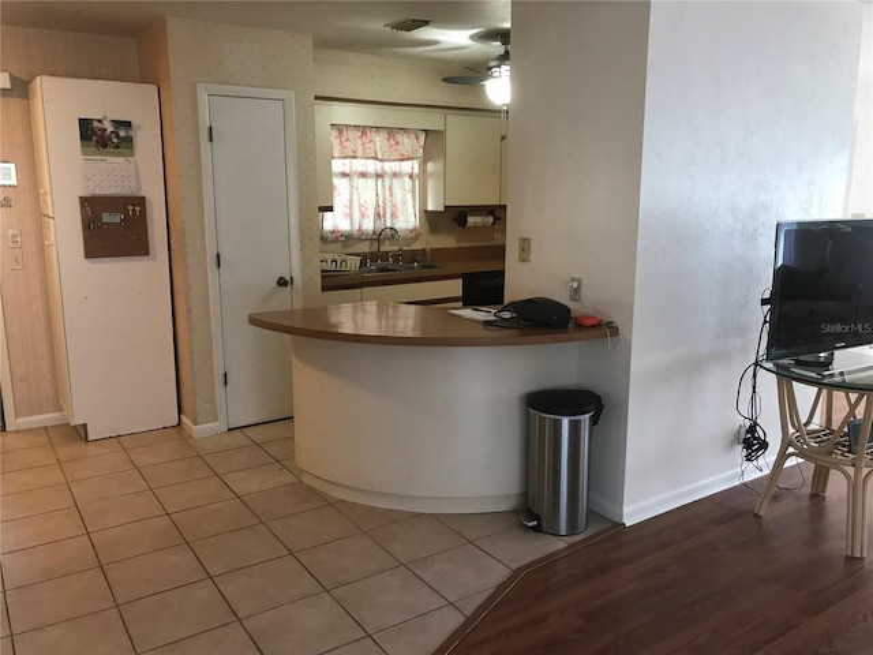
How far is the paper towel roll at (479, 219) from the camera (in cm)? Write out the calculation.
Opposite edges: (454, 218), (498, 219)
Physical size: about 39.3 cm
Size in the image = sqrt((498 - 454)^2 + (219 - 218)^2) = 44 px
Focal length: about 690 px
Distance from the camera = focal length * physical size / size in the image = 690 * 39.3 / 44 = 616.3 cm
